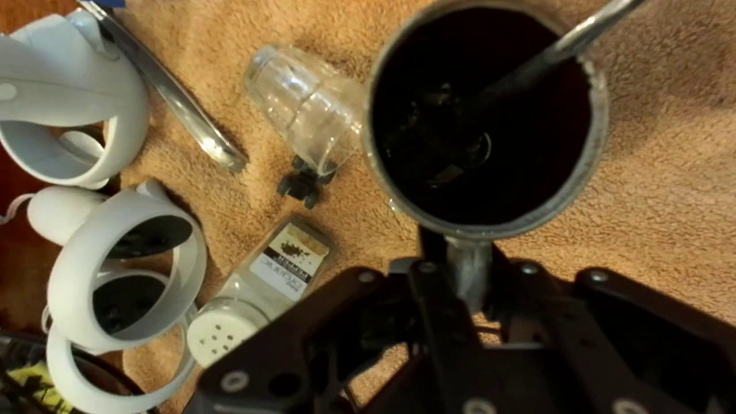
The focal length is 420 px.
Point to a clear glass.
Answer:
[305, 109]

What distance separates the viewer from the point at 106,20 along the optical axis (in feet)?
0.811

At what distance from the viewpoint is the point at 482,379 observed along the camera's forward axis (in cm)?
7.6

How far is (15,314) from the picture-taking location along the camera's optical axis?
1.198 feet

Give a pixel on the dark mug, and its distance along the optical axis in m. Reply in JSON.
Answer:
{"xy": [598, 123], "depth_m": 0.122}

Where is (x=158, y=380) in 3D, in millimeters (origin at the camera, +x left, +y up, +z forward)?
(177, -144, 352)

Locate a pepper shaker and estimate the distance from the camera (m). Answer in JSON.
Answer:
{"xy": [270, 282], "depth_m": 0.212}

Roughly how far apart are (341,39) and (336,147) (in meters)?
0.061

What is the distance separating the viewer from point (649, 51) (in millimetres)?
208

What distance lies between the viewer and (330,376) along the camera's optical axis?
0.108 meters

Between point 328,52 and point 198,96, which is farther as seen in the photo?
point 198,96

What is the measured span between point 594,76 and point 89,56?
0.238 m

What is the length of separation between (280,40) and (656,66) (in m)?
0.196

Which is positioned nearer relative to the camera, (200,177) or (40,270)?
(200,177)

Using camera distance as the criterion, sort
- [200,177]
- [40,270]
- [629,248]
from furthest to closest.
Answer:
[40,270] → [200,177] → [629,248]

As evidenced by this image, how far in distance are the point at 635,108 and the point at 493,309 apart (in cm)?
15.0

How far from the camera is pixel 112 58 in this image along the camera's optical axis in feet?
0.778

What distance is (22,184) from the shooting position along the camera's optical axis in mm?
308

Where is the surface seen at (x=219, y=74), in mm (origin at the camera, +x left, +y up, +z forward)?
(88, 79, 247)

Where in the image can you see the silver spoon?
(581, 35)

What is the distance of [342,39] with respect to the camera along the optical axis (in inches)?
9.07
